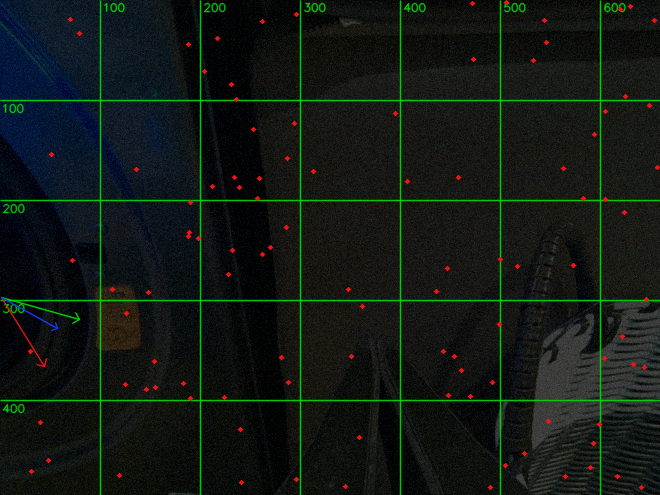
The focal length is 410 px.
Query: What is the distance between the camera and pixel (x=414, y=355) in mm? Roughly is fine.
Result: Roughly 326 mm.
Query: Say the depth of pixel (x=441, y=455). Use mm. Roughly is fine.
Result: Roughly 63 mm.
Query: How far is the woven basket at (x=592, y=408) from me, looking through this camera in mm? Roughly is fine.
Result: Roughly 340 mm.
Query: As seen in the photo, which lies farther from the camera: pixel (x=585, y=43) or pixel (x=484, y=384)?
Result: Pixel (x=484, y=384).
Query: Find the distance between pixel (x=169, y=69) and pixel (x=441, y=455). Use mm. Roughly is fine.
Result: Roughly 217 mm.
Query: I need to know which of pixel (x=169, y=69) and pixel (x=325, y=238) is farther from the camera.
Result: Pixel (x=325, y=238).
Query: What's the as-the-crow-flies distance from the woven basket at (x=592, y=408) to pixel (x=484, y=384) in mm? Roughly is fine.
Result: Roughly 95 mm.
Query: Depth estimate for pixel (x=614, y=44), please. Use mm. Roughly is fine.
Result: Roughly 212 mm.
